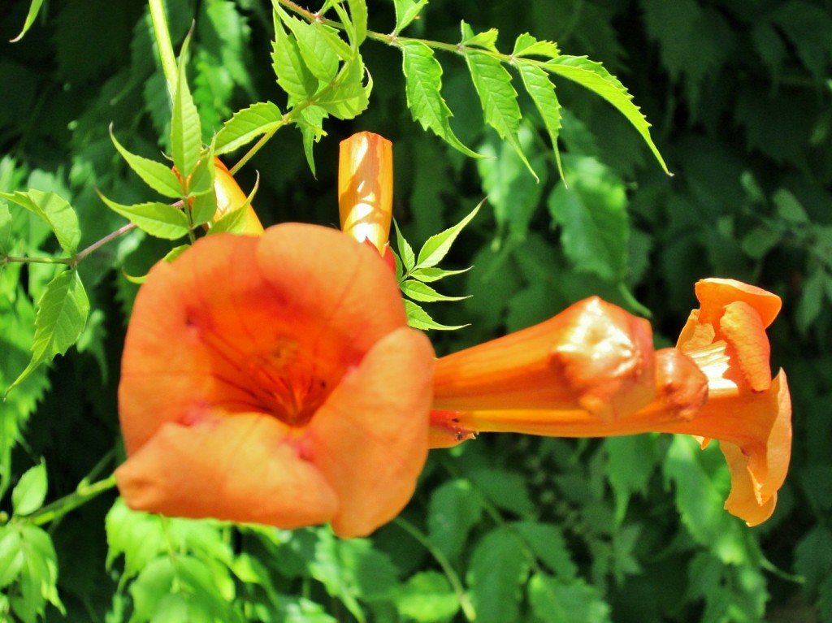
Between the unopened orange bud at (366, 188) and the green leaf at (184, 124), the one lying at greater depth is the unopened orange bud.
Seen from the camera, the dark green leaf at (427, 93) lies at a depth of thirteen inches.
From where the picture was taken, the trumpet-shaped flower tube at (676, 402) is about ten inches away.
